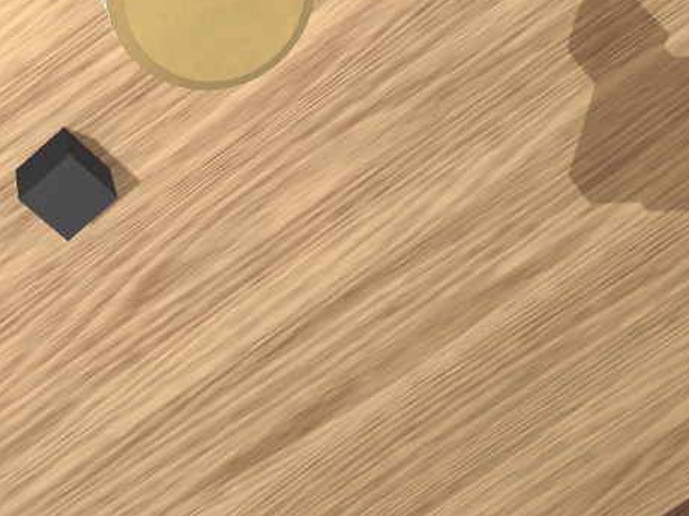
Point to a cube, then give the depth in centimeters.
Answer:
(65, 185), 41.9 centimeters

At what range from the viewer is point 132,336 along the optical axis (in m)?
0.49

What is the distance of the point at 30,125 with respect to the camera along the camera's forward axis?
430mm

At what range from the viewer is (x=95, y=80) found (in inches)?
16.87

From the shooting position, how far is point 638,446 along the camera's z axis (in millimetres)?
608

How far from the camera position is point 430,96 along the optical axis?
0.47 meters

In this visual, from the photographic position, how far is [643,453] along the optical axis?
2.007 feet

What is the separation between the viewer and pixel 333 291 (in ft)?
1.66
